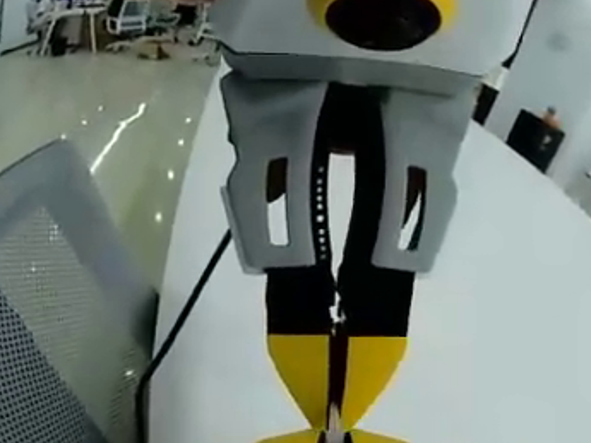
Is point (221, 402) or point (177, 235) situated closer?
point (221, 402)

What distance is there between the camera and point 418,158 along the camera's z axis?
0.11m

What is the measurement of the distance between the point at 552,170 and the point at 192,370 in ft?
9.19

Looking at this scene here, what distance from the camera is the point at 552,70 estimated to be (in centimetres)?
216.2

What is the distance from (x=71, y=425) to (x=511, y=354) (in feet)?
1.39

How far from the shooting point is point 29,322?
17.9 cm

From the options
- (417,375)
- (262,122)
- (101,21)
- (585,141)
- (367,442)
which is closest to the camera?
(367,442)

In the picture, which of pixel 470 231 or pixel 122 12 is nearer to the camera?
pixel 470 231

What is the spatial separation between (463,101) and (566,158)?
108.90 inches

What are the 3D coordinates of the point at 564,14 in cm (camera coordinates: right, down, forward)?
(209.9, -178.9, 198.1)

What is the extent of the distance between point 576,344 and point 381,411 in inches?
13.59

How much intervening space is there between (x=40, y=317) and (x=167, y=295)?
5.14 inches

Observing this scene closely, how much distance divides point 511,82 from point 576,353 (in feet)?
10.05

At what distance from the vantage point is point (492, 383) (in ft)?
0.97

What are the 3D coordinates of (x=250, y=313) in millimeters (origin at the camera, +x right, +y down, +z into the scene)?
(-41, 82, 315)

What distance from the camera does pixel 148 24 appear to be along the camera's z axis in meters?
4.15

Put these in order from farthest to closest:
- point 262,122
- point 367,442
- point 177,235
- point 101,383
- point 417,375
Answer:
point 177,235 → point 417,375 → point 101,383 → point 262,122 → point 367,442

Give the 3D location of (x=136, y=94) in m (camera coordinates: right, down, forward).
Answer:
(-1.572, -1.260, 3.164)

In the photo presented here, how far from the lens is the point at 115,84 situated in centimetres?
332.7

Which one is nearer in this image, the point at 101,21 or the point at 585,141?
the point at 585,141

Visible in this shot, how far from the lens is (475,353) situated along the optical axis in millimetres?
329

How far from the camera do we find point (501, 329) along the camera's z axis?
1.210 feet

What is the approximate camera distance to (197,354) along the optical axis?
0.872 feet
